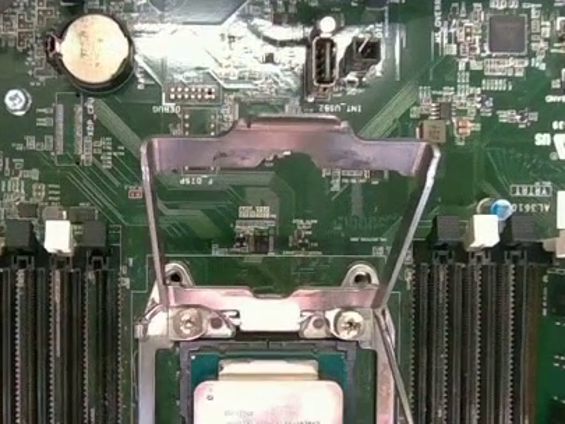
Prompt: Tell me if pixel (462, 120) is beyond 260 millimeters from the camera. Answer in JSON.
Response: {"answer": false}

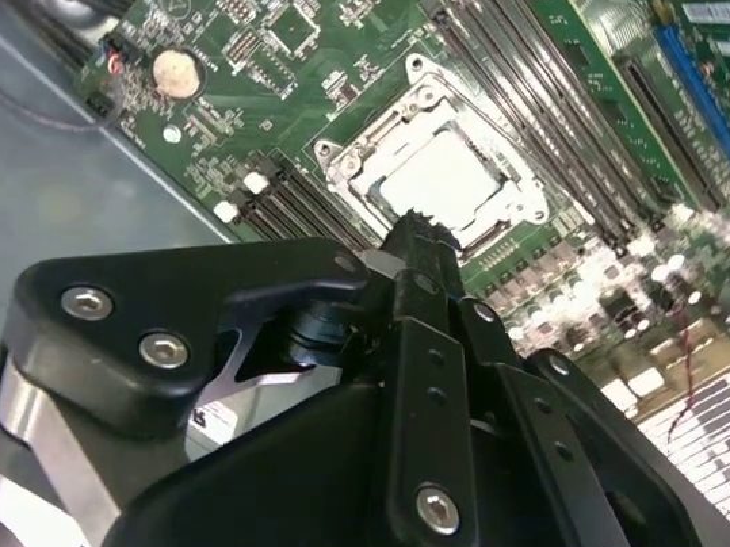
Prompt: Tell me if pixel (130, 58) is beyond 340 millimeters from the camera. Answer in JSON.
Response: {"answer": false}

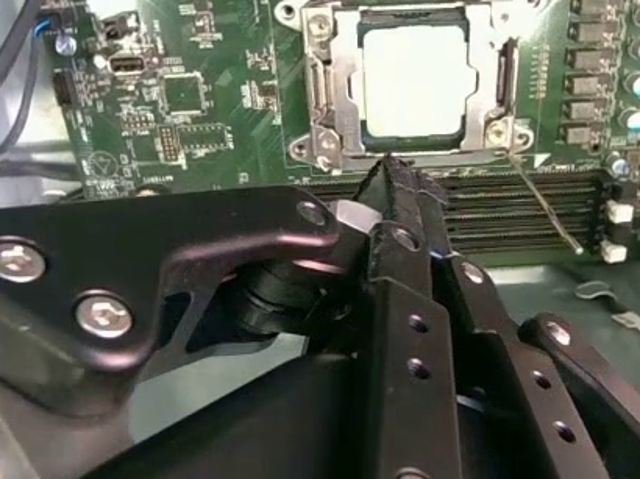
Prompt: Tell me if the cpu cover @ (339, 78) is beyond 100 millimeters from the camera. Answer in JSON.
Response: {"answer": true}

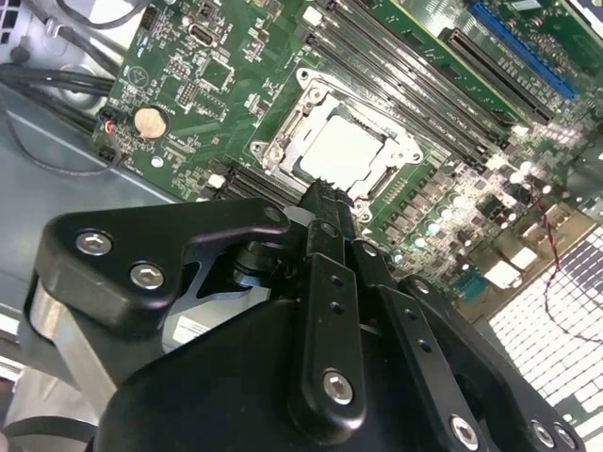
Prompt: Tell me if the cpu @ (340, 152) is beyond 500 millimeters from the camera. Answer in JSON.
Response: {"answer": false}

